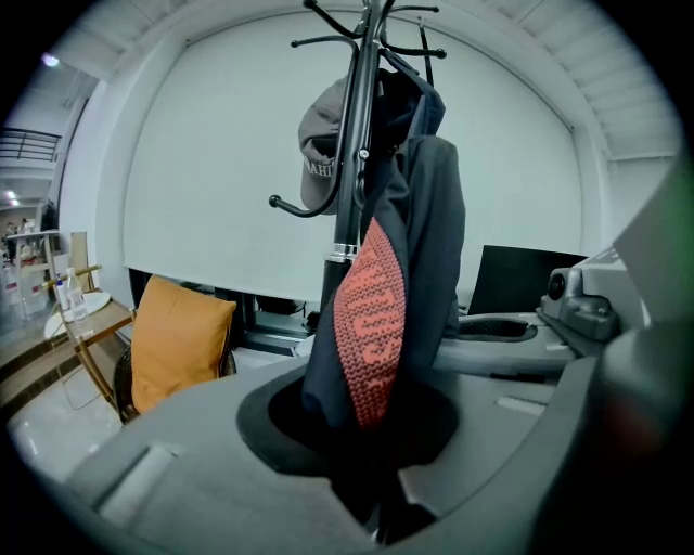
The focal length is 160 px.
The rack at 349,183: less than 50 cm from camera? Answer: Yes.
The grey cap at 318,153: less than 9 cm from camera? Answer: No.
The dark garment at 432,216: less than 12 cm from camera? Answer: Yes.
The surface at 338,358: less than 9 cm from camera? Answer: Yes.
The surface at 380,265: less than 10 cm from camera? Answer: Yes.
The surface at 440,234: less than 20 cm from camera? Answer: Yes.
